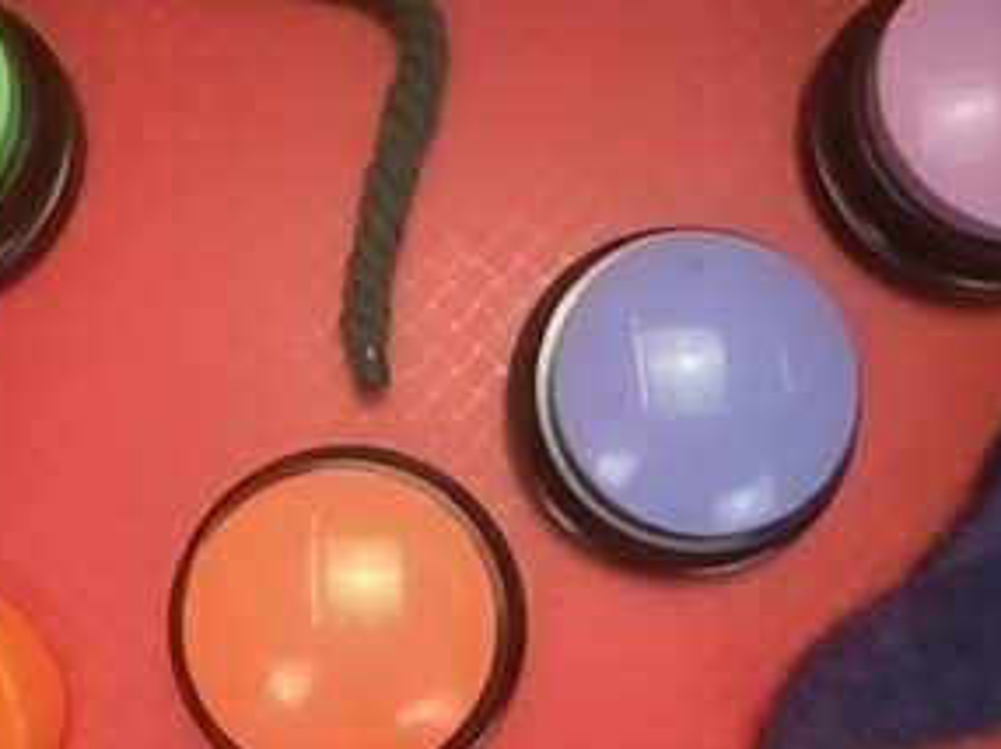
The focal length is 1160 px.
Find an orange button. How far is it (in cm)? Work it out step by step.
Pixel: (344, 617)
Opposite edges: (169, 623), (519, 623)
Size in pixels = 519 - 169 = 350 px
True size ~ 7.9 cm
Distance = focal length * true size / size in pixels = 1160 * 7.9 / 350 = 26.2 cm
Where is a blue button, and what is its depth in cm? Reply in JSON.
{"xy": [694, 390], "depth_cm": 25.6}
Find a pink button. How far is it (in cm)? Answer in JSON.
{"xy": [999, 103], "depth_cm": 25.9}
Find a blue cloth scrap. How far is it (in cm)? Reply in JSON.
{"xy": [971, 603], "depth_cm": 28.1}
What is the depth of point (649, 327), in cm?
25.7
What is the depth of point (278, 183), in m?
0.301
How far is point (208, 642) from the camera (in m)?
0.254
